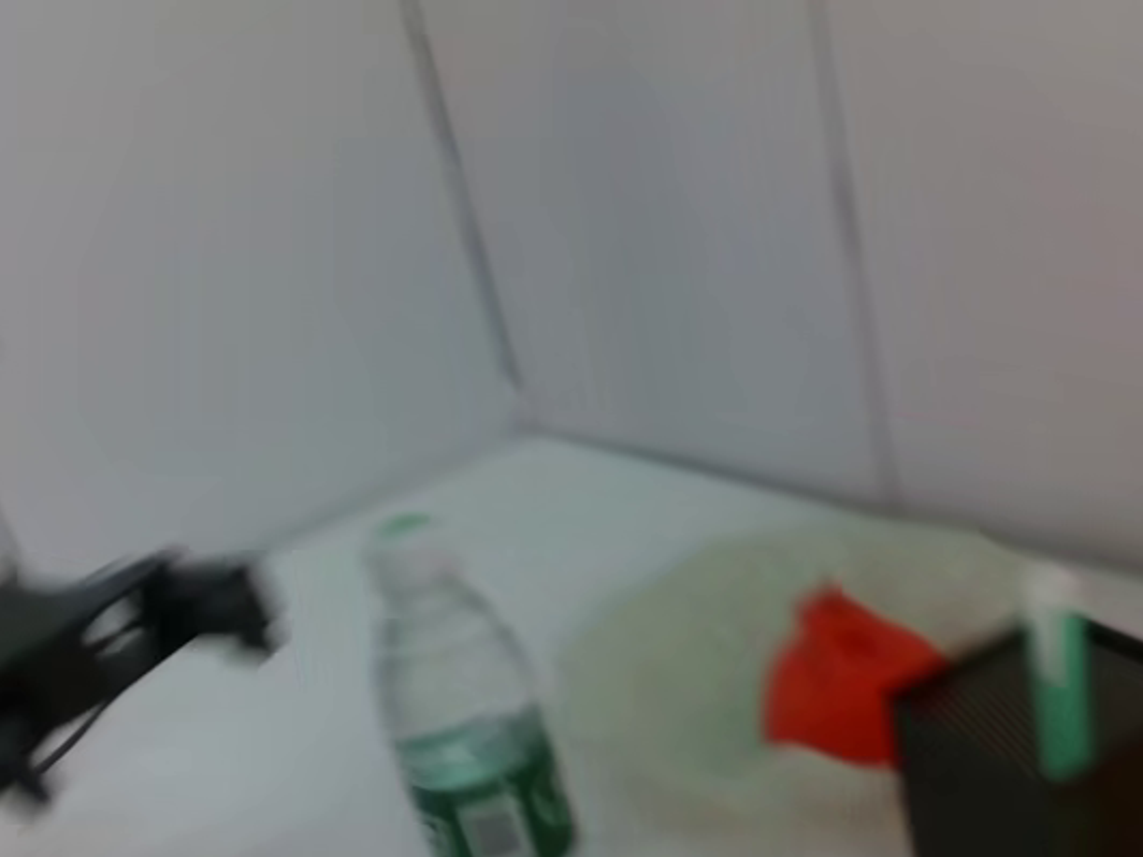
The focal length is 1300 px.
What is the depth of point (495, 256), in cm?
102.6
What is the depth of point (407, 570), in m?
0.47
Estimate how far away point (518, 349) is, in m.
1.06
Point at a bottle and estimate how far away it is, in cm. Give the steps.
Pixel: (454, 675)
Edge pixels: (395, 753), (538, 705)
Span in pixels = sqrt((538 - 395)^2 + (753 - 705)^2) = 151 px
Physical span: about 5.7 cm
Distance = focal length * physical span / span in pixels = 1300 * 5.7 / 151 = 49.1 cm
